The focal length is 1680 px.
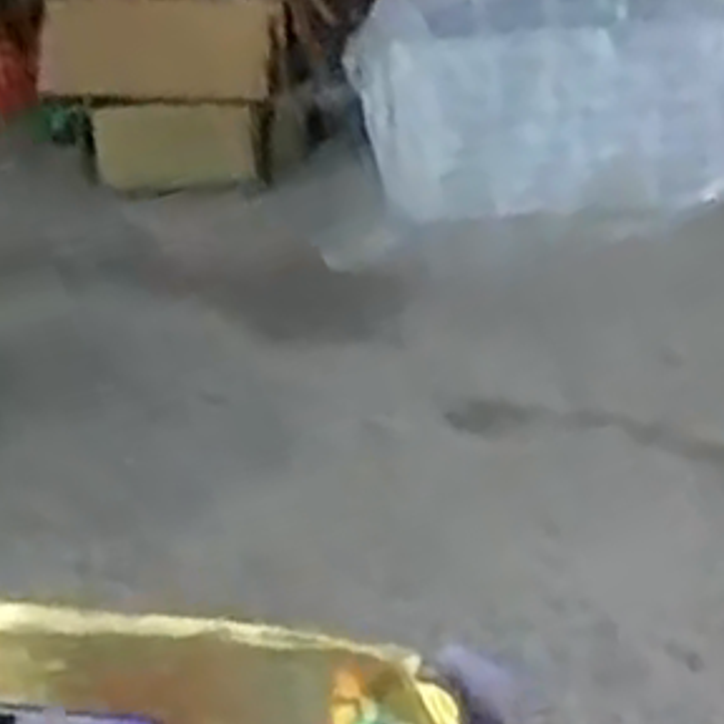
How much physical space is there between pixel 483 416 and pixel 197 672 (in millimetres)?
1721

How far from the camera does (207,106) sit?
8.329ft

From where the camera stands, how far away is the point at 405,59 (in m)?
2.304

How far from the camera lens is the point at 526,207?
2241 mm

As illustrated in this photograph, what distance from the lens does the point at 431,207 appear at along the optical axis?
7.224 ft

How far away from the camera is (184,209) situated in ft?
7.398

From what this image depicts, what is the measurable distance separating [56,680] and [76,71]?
187.7 cm

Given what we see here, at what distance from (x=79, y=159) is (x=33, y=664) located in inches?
77.26

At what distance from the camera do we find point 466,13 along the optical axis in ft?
7.696

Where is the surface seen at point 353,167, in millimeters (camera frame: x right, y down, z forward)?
(-12, -257, 2243)

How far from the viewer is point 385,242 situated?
217.9 centimetres

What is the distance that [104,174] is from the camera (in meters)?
2.550

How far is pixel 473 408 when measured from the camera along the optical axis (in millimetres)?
2341

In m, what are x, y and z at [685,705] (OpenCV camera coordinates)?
(0.347, 0.369, 1.800)

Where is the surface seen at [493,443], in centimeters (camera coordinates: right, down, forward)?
(18.9, 11.8, 240.8)
